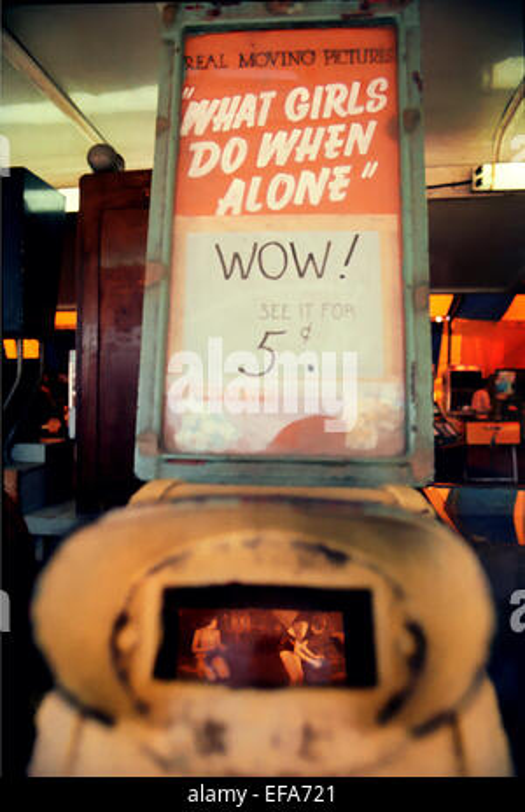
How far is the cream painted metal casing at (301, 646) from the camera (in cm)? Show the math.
Edge pixels: (32, 628), (494, 628)
Real span ≈ 32.8 cm
Apparent span = 494 - 32 = 462 px
Focal length ≈ 500 px
Depth = focal length * real span / apparent span = 500 * 32.8 / 462 = 35.5 cm
